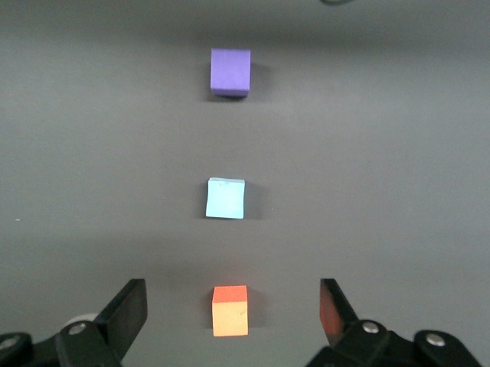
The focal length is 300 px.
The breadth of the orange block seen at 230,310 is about 6.4 cm.
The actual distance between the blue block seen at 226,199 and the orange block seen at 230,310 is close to 19.7 cm.
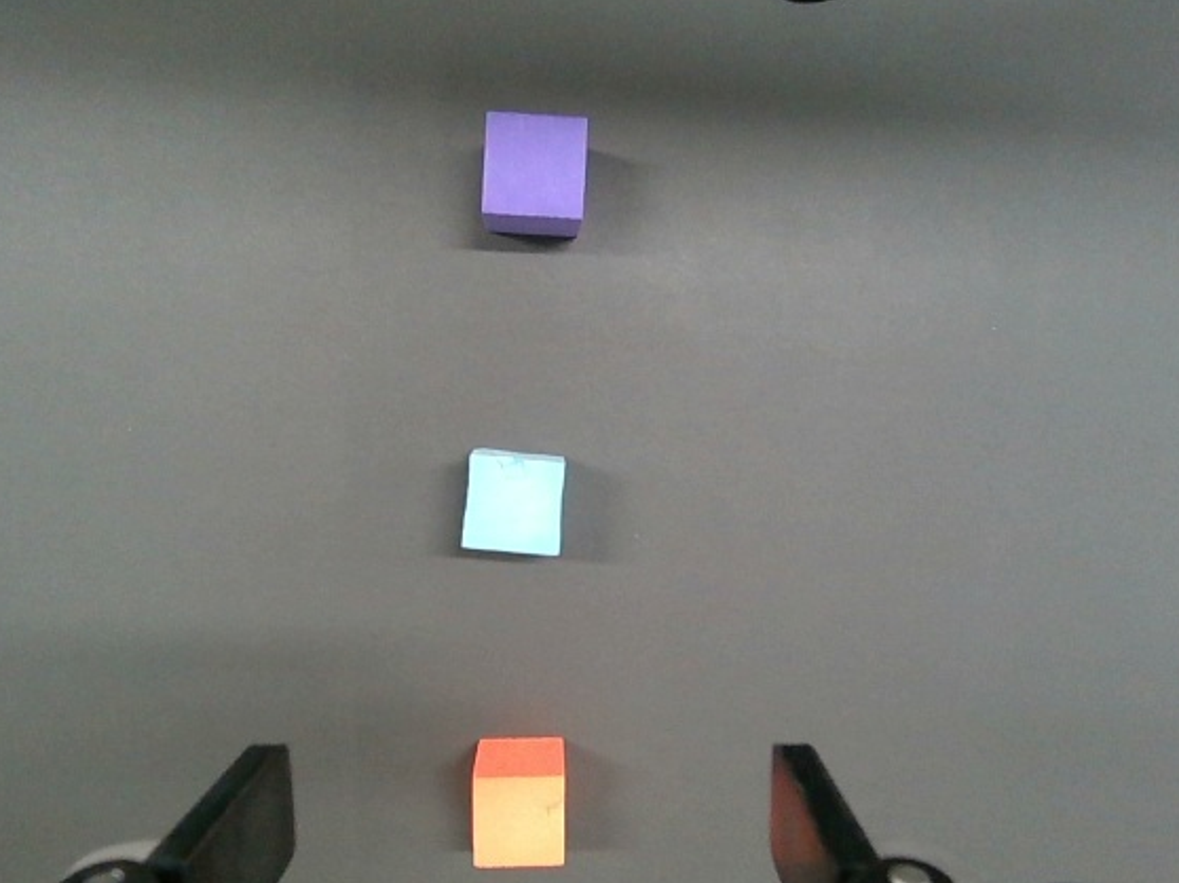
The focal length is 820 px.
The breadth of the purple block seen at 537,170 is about 6.3 cm.
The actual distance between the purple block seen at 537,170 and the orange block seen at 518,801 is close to 40.5 cm.
